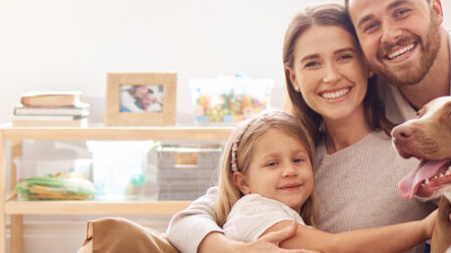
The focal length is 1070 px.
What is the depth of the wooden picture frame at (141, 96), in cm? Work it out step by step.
Endpoints: (105, 99), (176, 99)
Physical size: about 24.1 cm
Size in the image = 176 - 105 = 71 px
Depth = focal length * physical size / size in the image = 1070 * 24.1 / 71 = 363.2 cm
